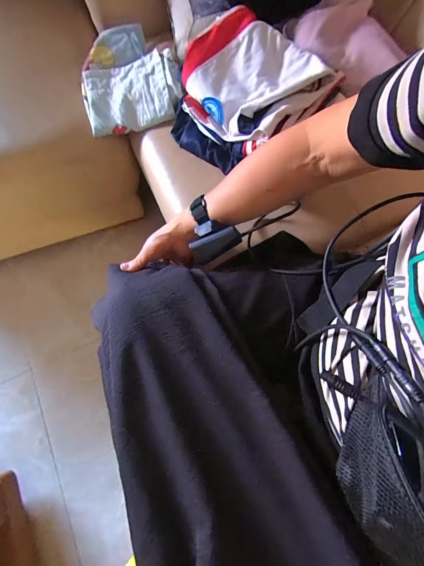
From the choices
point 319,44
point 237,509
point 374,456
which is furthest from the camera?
point 319,44

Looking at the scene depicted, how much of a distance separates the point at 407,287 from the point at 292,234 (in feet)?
0.983

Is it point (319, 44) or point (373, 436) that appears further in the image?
point (319, 44)

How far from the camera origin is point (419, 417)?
215mm

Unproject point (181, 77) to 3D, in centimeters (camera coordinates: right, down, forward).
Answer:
(-5.0, -33.3, 45.4)

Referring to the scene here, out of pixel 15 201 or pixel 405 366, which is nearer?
pixel 405 366

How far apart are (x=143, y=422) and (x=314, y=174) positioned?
346 mm

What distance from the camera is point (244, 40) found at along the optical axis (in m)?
0.422

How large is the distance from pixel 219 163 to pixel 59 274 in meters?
0.641

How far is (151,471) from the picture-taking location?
303mm

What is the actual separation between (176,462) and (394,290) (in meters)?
0.275

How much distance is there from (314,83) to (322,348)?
376 mm

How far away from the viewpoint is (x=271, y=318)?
14.17 inches

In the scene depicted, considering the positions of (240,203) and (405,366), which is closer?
(405,366)

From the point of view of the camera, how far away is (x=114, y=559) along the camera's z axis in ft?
2.192

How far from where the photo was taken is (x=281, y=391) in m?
0.331

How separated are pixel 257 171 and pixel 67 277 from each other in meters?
0.741

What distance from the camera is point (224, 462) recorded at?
304mm

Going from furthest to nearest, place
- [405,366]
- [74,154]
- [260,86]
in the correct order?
[74,154], [260,86], [405,366]

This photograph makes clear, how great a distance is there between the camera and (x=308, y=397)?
331mm

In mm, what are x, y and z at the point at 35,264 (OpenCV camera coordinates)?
(-543, -57, 863)

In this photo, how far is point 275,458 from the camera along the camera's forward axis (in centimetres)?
30.3

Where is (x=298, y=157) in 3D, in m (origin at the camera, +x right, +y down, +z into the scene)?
(0.097, -0.141, 0.315)
